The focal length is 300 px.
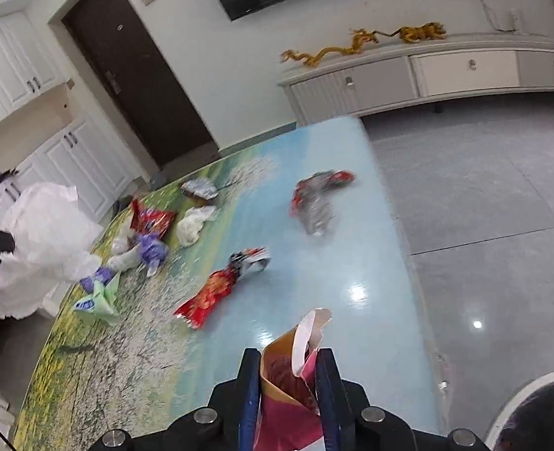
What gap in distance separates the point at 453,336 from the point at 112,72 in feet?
9.876

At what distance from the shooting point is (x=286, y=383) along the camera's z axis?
3.78 inches

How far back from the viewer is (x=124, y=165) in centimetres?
259.3

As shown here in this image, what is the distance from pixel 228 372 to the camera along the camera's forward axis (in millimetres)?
210

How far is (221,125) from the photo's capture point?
187.0 centimetres

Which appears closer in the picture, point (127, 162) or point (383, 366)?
point (383, 366)

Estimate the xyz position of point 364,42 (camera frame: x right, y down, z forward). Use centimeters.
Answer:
(42.7, -96.4, 130.6)

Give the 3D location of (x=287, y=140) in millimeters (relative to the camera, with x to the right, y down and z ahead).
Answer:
(16, -149, 513)

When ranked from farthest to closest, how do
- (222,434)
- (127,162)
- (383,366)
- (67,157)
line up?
(127,162), (67,157), (383,366), (222,434)

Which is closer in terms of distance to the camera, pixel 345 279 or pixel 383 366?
pixel 383 366

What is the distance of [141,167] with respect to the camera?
2.613 metres

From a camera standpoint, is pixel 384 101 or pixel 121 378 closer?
pixel 121 378

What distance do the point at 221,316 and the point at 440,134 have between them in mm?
1360

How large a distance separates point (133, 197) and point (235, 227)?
241.7cm

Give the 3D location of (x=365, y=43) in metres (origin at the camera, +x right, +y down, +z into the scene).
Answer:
(0.435, -0.967, 1.318)

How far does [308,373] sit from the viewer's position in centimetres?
10.0

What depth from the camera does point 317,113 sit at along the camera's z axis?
56.47 inches

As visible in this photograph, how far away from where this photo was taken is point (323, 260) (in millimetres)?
261

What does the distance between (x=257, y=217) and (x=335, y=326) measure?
189 millimetres

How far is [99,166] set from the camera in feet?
7.553

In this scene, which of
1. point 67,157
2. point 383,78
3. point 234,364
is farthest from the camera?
point 67,157

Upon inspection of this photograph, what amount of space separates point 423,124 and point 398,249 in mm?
1393

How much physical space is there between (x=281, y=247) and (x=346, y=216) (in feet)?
0.234
